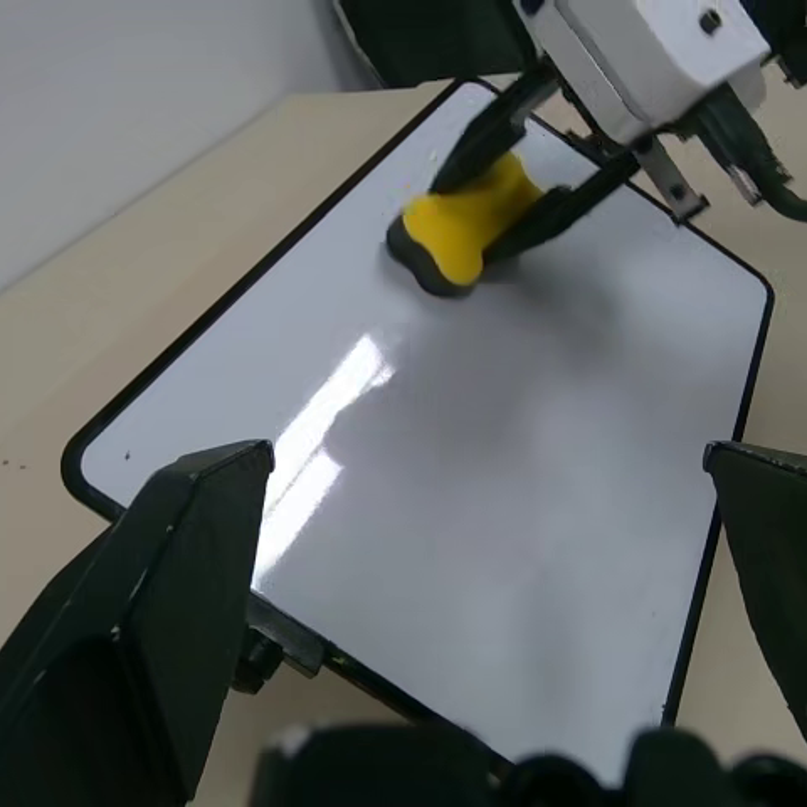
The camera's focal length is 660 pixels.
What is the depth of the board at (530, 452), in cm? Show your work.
True size: about 20.3 cm
Edges: (252, 272), (708, 567)
Size in the image = sqrt((708 - 252)^2 + (567 - 272)^2) = 543 px
Depth = focal length * true size / size in the image = 660 * 20.3 / 543 = 24.7 cm
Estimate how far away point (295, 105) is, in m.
0.82
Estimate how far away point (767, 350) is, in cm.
32.9
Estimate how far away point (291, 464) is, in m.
0.21
